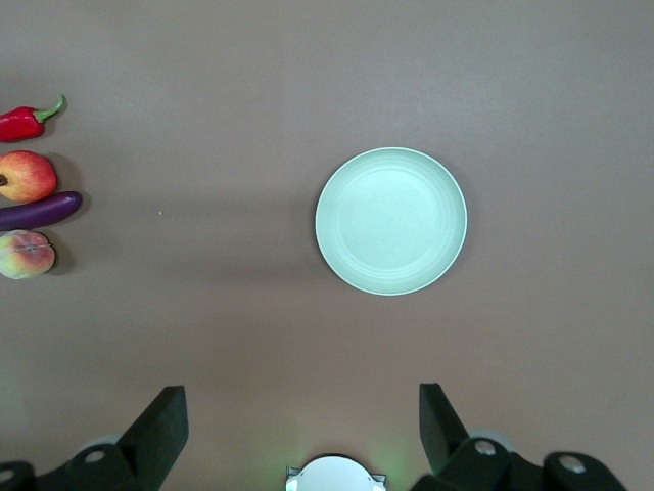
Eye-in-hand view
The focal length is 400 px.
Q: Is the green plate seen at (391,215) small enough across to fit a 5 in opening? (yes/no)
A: No
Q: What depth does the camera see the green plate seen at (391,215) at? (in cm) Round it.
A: ~60 cm
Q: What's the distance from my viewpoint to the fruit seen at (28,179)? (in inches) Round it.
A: ~22 in
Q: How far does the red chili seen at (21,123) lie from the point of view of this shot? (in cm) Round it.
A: ~58 cm
